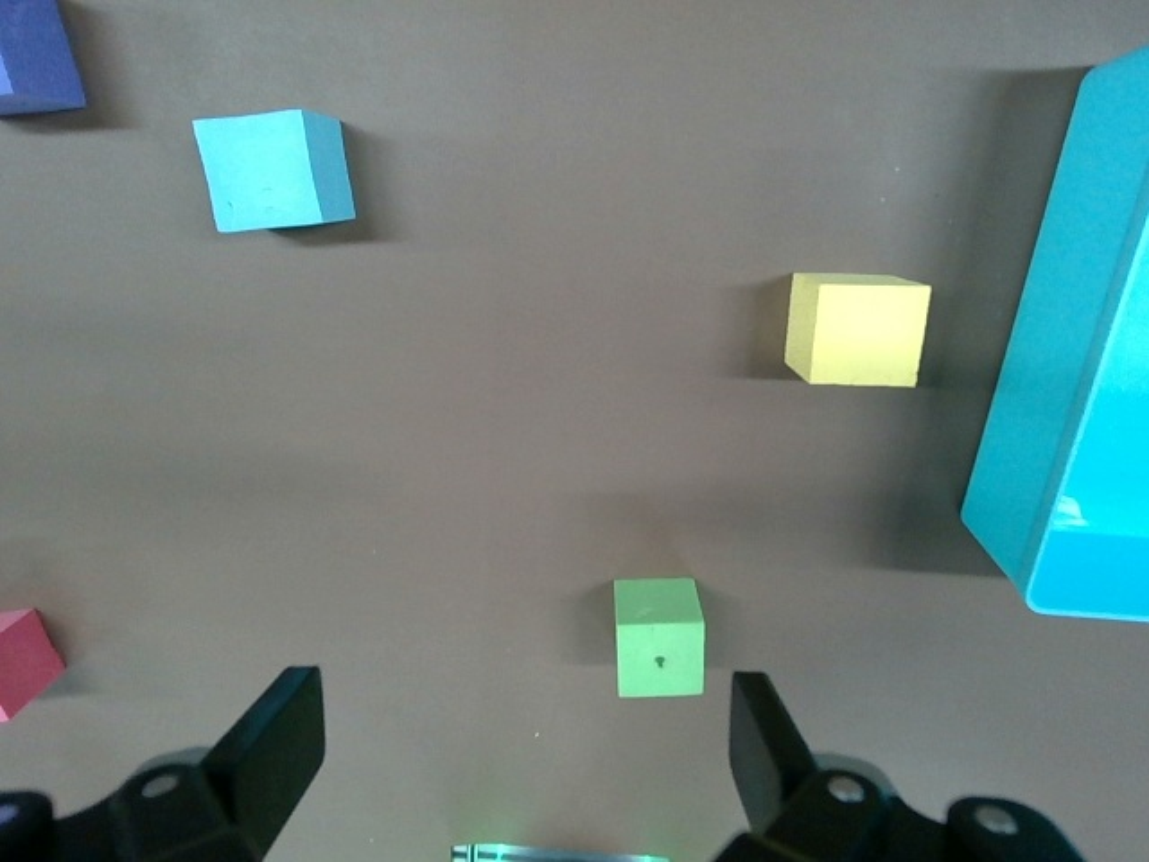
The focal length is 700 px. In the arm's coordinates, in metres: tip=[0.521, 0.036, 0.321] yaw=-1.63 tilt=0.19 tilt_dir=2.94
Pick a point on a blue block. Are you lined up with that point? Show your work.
Blue block: pixel (1054, 507)
Going straight down, the gripper lands at: (570, 378)
Offset right in the image: about 0.276 m
Offset up in the image: about -0.054 m
Image right, in the arm's axes = (cos(yaw), sin(yaw)) = (cos(-1.63), sin(-1.63)) = (-0.059, -0.998)
Image up, in the arm's axes = (-sin(yaw), cos(yaw)) = (0.998, -0.059)
Move = offset right * image right + offset up * image up = 0.276 * (-0.059, -0.998) + (-0.054) * (0.998, -0.059) = (-0.070, -0.272) m
Goal = tip + move = (0.521, 0.036) + (-0.070, -0.272) = (0.451, -0.236) m
Length of the move = sqrt((-0.070)^2 + (-0.272)^2) = 0.281 m
Lined up (within 0.02 m)? 0.281 >= 0.02, so no
